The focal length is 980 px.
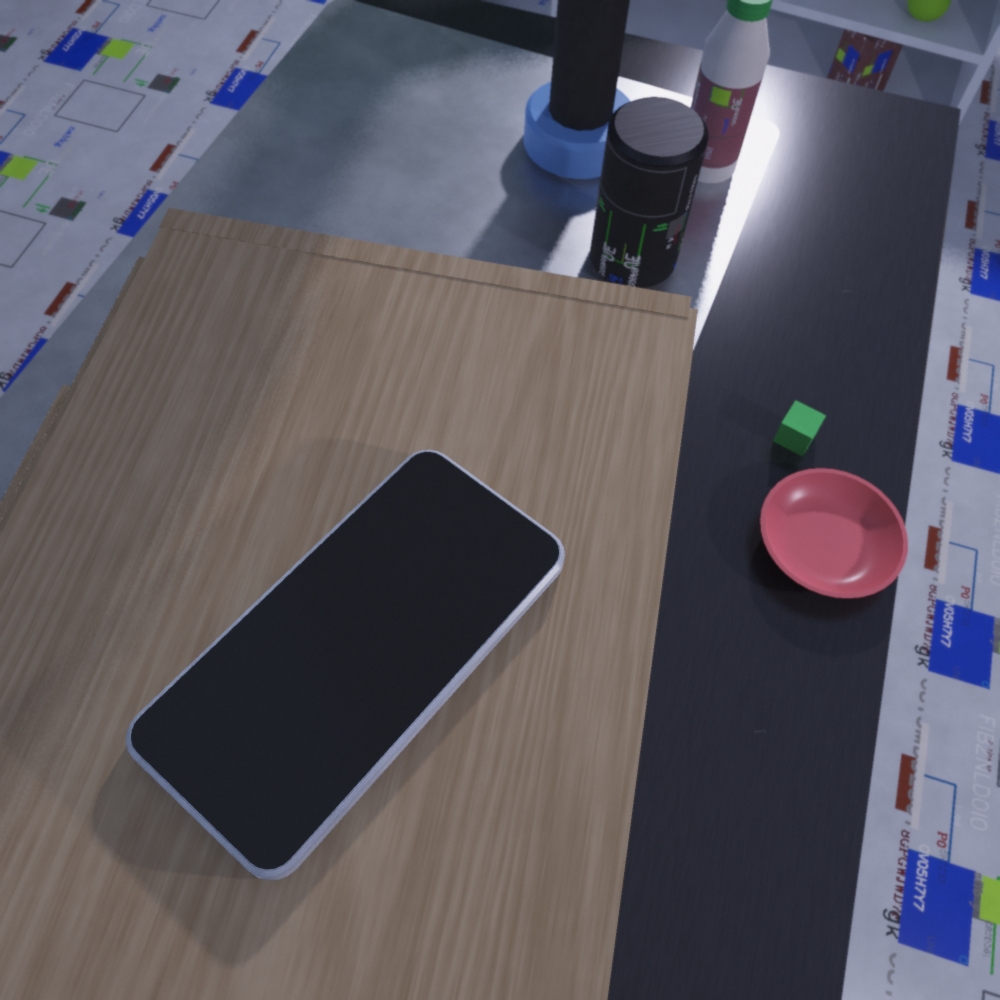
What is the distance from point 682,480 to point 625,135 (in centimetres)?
22.6

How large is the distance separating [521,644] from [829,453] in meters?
0.405

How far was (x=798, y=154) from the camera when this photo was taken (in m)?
0.809

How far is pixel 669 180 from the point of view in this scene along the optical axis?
0.638 m

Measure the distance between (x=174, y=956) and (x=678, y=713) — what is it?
351mm

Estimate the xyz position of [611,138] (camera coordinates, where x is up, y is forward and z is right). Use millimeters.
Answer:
(235, 638, 72)

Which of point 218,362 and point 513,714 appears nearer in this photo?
point 513,714

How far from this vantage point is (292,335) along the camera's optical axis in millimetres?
391

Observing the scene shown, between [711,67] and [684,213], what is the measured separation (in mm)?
121

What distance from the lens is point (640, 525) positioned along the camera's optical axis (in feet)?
1.156

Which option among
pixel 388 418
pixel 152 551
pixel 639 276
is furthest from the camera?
pixel 639 276

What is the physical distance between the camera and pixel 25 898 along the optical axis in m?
0.285

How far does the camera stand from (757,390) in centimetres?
68.7

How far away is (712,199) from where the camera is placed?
779mm

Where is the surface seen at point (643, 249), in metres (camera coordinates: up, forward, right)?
(0.176, 0.691, 0.101)

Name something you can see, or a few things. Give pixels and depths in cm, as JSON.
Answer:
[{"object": "can", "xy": [646, 189], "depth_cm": 64.5}, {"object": "cube", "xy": [799, 428], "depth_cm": 64.5}]

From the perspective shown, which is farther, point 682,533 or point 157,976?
point 682,533

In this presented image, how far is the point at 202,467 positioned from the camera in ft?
1.180
